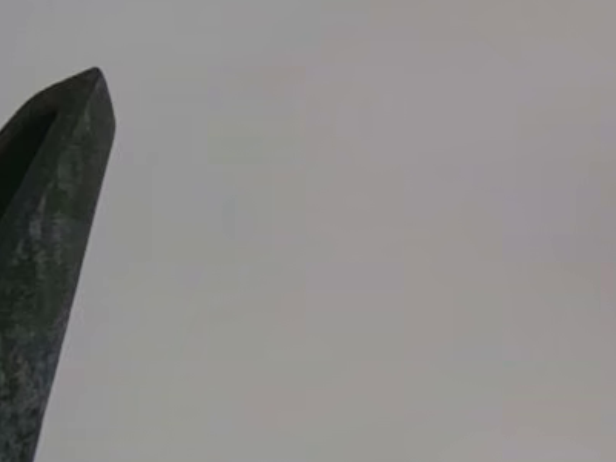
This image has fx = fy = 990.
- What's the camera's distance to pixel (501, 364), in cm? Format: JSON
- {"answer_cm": 27.9}
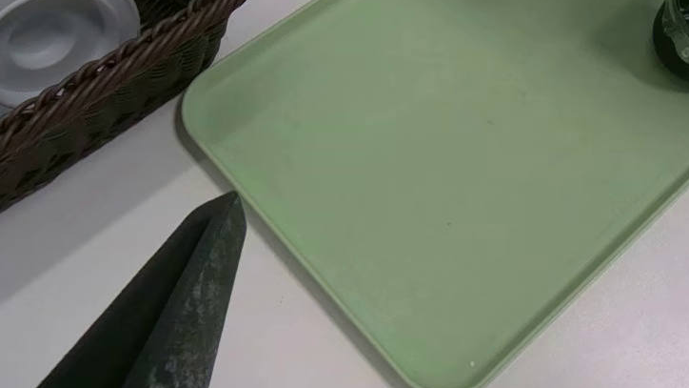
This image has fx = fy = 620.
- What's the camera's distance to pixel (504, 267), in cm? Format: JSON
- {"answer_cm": 37.4}
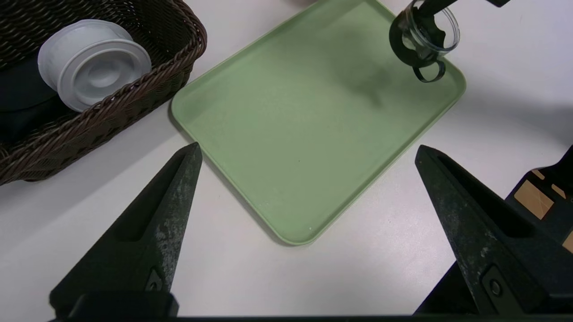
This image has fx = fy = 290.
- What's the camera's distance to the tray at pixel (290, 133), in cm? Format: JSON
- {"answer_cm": 39.9}
